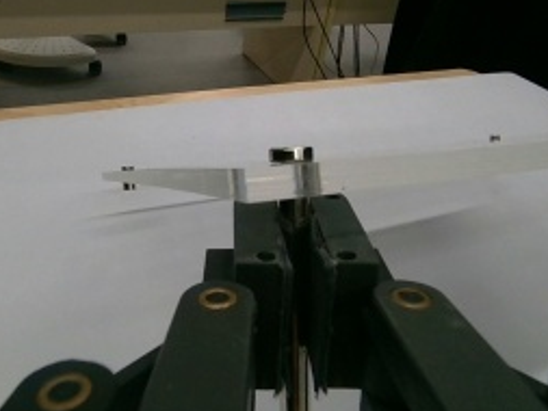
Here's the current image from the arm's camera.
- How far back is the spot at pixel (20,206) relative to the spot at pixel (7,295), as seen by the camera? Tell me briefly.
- 54 millimetres more distance.
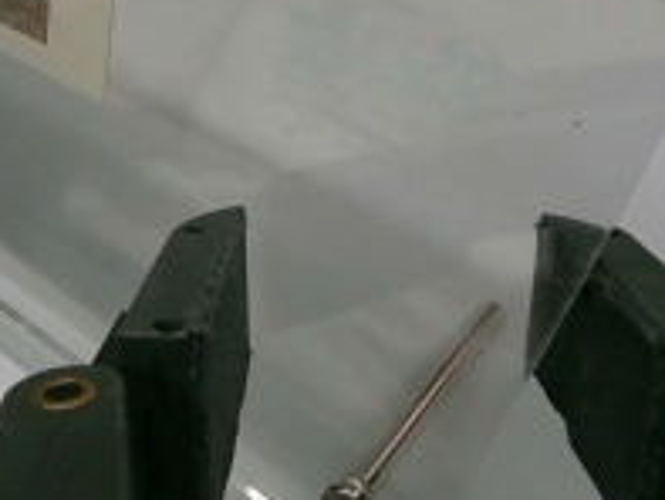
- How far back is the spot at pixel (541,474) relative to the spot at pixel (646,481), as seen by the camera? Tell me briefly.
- 69 millimetres more distance.
